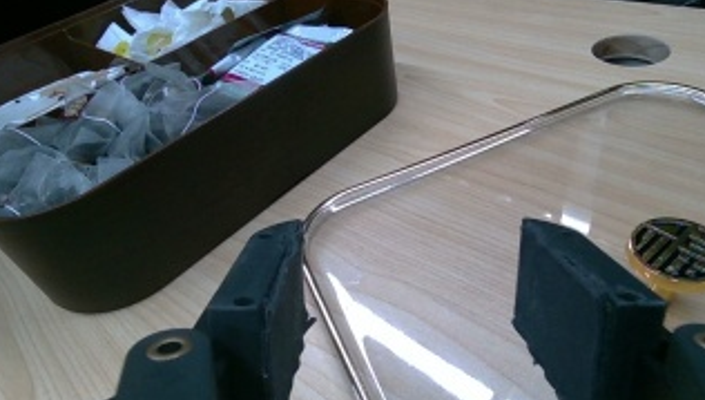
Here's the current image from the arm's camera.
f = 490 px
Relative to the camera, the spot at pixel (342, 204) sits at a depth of 26.3 cm.
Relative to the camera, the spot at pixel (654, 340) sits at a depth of 6.7 cm.
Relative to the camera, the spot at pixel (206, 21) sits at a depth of 37.5 cm.
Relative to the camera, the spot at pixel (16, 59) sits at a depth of 37.5 cm.
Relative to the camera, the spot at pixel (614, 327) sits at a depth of 6.7 cm.
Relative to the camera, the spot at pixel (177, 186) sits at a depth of 22.4 cm.
